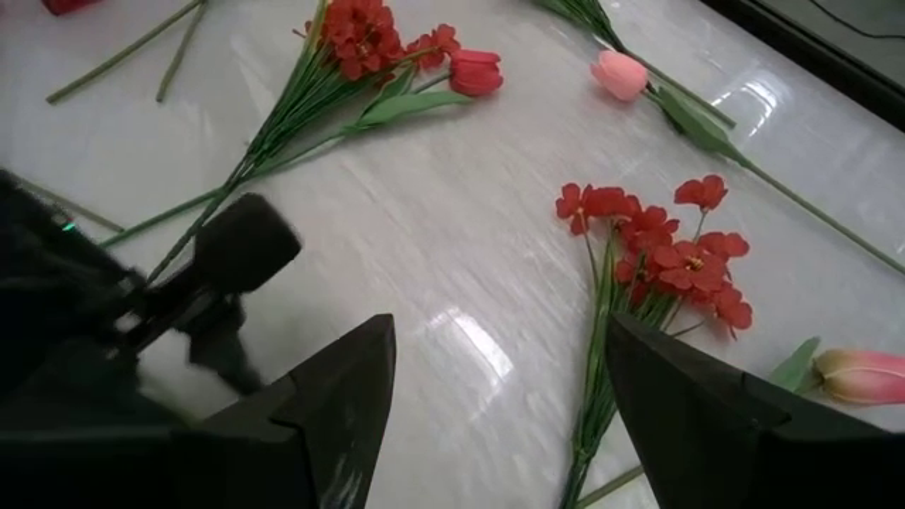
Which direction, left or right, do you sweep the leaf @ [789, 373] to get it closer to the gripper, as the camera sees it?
left
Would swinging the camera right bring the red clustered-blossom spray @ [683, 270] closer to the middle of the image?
yes
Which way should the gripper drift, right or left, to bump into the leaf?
right
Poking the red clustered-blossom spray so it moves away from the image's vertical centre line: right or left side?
left
